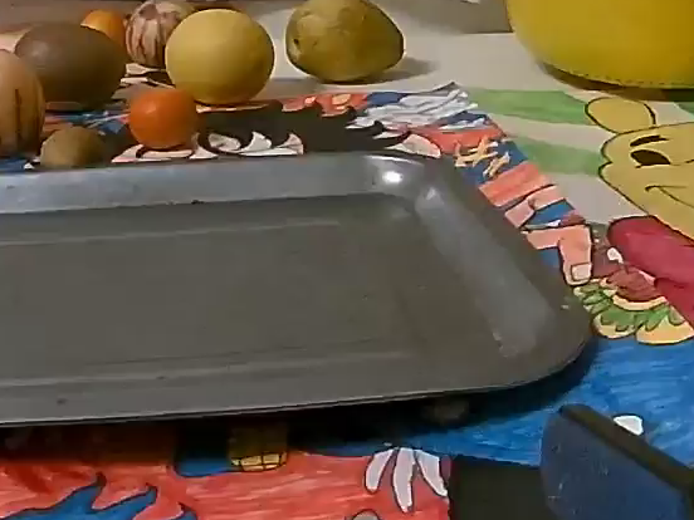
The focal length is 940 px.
Input: Hey, how wide's the yellow-green fruit located at (223, 54)? Report lengths in millimetres. Answer in a sentence.
Output: I'd put it at 62 millimeters.
Input: If you stretched a string from the yellow-green fruit located at (223, 54) straight to the metal tray located at (180, 287), how long would it be? Report lengths in millimetres. Answer in a sentence.
Output: The distance is about 215 millimeters.
Input: From this vantage point, how far off is the yellow-green fruit located at (223, 54)? Report lengths in millimetres. Answer in a sentence.
Output: I'd estimate 511 millimeters.
